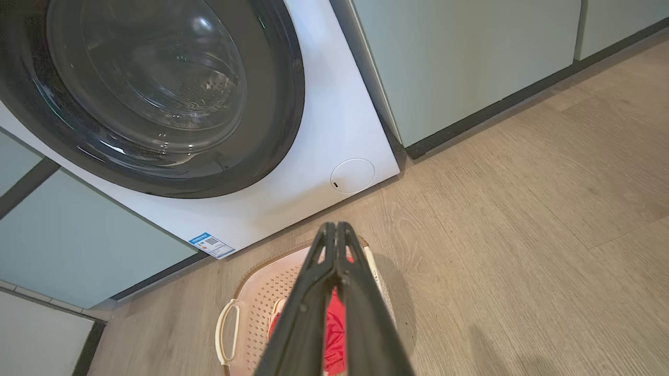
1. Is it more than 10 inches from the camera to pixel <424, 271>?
Yes.
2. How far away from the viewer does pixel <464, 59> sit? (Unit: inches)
20.2 inches.
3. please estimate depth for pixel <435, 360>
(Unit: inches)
16.3 inches.
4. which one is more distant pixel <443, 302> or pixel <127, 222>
Pixel <127, 222>.
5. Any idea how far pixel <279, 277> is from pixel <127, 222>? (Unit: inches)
16.9 inches.
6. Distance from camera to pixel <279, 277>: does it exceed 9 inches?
Yes.
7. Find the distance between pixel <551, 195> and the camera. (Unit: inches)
19.2 inches.
